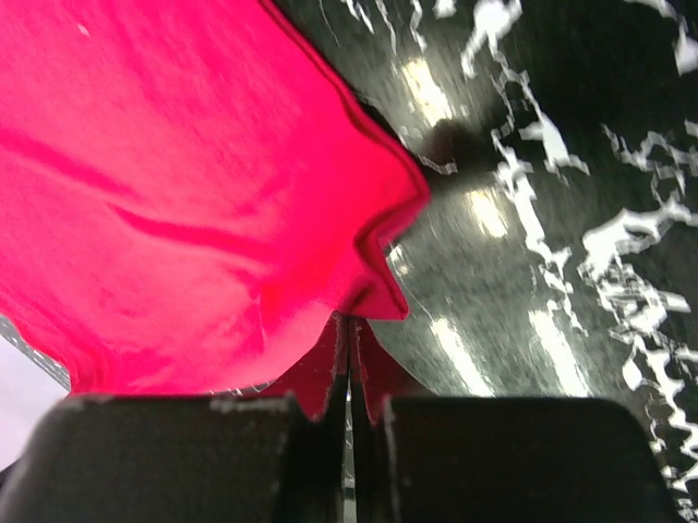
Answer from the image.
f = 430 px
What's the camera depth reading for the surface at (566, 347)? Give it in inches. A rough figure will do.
7
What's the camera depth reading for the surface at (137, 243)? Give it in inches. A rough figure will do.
11
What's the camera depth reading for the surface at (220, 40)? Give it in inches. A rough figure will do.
6
